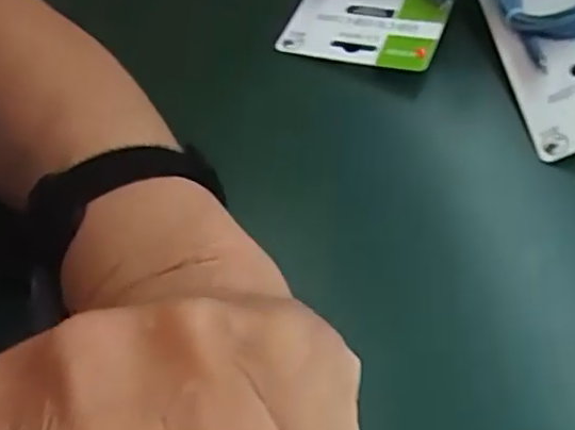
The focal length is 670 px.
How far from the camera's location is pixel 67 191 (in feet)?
1.042

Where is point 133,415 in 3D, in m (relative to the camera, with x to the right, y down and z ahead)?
(-0.028, 0.036, 0.129)

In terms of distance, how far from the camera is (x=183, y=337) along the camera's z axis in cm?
13.7

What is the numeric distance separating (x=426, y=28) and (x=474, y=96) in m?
0.059

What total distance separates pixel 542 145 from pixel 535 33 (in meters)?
0.071

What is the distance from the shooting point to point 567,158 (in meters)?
0.353

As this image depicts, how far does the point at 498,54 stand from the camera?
15.10 inches

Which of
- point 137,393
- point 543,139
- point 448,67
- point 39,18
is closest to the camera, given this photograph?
point 137,393

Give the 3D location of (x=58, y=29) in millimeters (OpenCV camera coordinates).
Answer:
(-111, -91, 327)

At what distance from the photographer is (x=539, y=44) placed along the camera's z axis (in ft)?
1.224

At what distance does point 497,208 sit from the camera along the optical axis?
358 mm

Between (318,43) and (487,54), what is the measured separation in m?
0.106

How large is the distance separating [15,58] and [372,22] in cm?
21.7

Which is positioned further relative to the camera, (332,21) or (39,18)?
(332,21)

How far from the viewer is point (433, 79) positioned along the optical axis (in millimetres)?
396

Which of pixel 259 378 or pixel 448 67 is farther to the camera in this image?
pixel 448 67

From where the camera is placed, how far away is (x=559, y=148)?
1.155 feet

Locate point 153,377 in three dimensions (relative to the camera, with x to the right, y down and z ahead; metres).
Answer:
(-0.025, 0.030, 0.132)

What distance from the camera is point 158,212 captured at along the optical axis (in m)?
0.247

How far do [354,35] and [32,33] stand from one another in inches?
7.67

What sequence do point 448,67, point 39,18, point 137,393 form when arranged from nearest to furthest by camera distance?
point 137,393 → point 39,18 → point 448,67

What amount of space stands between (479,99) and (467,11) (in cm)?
6.2

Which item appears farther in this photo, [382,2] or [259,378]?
[382,2]
